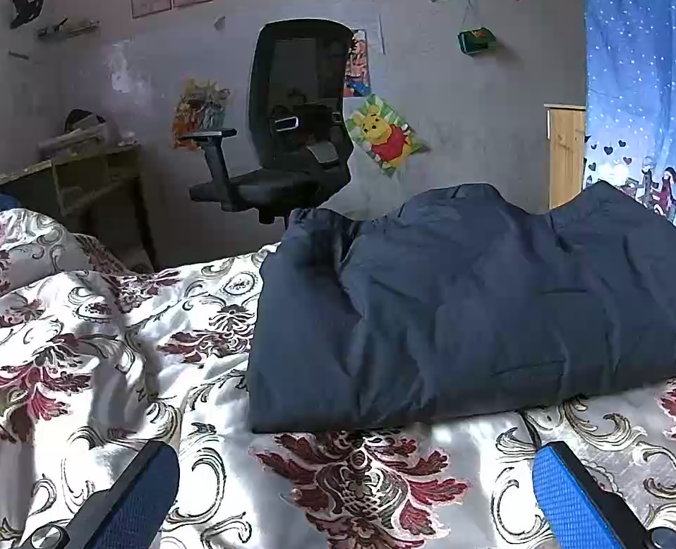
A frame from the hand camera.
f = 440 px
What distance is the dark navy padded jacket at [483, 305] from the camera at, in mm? approximately 337 millimeters
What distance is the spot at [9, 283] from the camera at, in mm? approximately 590 millimeters
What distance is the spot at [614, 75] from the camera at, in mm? approximately 978 millimeters
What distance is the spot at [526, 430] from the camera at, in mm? approximately 318 millimeters
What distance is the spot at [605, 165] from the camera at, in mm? approximately 1085 millimeters
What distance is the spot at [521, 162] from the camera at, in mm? approximately 2347 millimeters
